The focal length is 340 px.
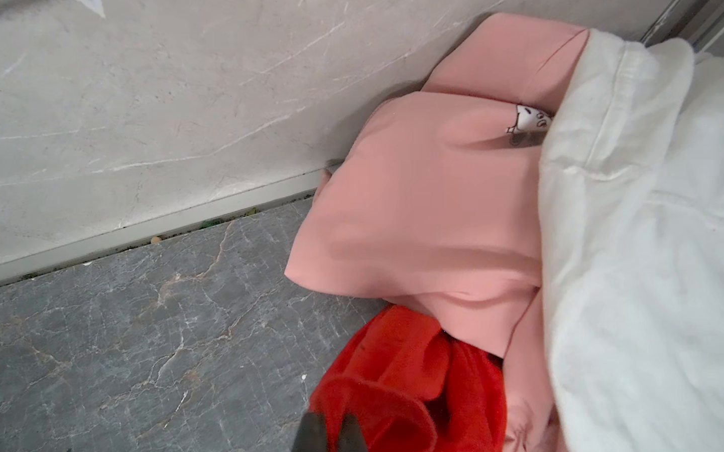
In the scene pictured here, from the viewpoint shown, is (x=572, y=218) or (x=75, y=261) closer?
(x=572, y=218)

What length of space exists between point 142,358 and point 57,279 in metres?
0.138

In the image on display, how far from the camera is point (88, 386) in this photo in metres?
0.293

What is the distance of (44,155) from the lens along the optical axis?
0.255 meters

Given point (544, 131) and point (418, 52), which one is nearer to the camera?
point (544, 131)

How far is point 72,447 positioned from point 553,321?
39.9cm

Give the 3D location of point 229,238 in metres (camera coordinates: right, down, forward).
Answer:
(-0.140, 0.012, 0.340)

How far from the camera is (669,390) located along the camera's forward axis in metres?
0.186

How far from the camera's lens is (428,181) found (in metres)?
0.249

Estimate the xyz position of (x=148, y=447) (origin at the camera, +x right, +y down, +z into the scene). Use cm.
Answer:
(-18.7, 18.2, 27.3)

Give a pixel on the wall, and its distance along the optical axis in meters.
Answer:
(129, 91), 0.232 meters

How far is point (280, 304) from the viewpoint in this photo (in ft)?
1.027

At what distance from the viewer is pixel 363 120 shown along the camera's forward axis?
0.335 m

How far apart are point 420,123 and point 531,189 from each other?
0.287 feet

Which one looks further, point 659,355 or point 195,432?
point 195,432

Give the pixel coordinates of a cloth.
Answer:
[394, 357]

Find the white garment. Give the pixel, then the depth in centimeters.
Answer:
(677, 274), 19.5 centimeters

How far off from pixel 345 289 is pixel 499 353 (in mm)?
114

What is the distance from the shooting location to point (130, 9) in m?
0.190

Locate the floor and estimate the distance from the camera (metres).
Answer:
(77, 352), 0.305 metres

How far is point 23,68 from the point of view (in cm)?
19.6

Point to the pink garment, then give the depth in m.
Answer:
(415, 206), 0.250 m
